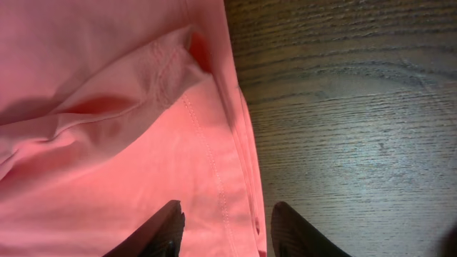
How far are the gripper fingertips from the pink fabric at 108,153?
Distance is 3.6 inches.
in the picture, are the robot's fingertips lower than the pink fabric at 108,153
Yes.
